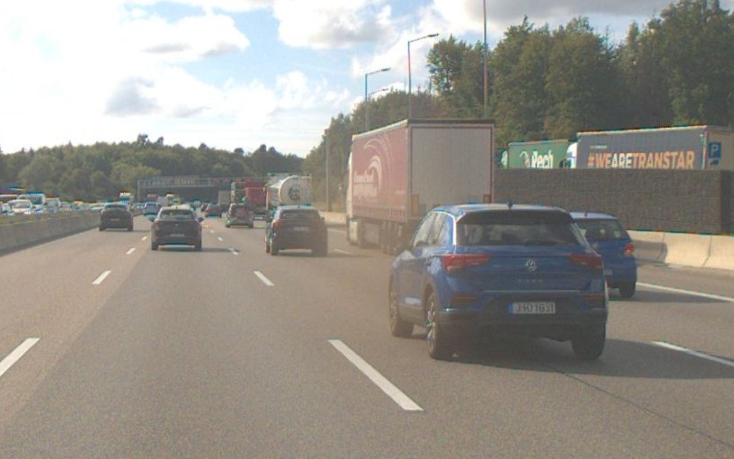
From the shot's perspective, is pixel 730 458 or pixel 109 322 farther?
pixel 109 322

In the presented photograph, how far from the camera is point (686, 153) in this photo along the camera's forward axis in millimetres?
64166

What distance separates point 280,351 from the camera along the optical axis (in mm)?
15448

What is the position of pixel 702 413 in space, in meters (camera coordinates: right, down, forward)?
(2.53, 1.33, 11.45)

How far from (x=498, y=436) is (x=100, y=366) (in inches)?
205

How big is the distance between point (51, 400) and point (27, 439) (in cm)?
183

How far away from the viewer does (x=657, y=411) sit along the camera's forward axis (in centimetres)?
1137

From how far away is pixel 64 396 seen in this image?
38.7 ft

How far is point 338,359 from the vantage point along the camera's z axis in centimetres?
1485

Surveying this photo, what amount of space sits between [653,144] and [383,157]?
22.0 m

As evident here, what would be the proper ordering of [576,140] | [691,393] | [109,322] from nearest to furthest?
1. [691,393]
2. [109,322]
3. [576,140]

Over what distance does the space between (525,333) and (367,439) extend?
3879 mm

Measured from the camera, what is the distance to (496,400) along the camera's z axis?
12.1 meters

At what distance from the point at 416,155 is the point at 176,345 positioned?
2591cm

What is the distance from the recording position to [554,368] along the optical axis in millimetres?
14284

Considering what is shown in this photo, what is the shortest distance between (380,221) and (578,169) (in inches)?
740

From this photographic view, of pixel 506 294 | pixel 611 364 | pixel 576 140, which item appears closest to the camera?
pixel 506 294

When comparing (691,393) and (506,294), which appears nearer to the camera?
(691,393)

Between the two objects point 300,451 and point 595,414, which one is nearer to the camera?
point 300,451

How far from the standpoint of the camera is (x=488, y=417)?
427 inches

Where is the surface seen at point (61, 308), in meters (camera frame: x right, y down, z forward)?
(-4.59, 1.13, 21.72)

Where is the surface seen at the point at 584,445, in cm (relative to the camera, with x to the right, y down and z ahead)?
(138, 132, 961)

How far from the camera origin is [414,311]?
16666mm
